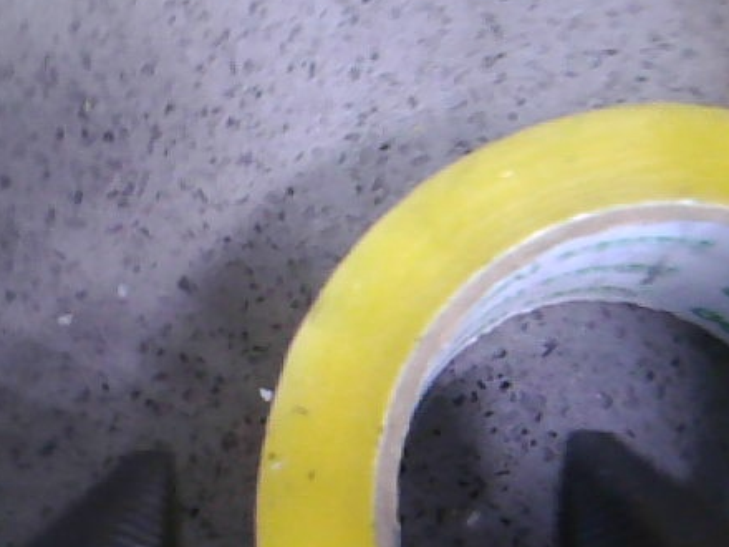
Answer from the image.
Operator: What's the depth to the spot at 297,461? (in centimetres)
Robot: 10.6
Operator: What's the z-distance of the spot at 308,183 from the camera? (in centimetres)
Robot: 17.8
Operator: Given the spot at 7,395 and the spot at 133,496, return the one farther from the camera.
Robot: spot at 7,395
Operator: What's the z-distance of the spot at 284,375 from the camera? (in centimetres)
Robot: 11.1
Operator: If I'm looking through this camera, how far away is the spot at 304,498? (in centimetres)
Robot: 10.5
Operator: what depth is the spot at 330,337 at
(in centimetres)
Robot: 11.1
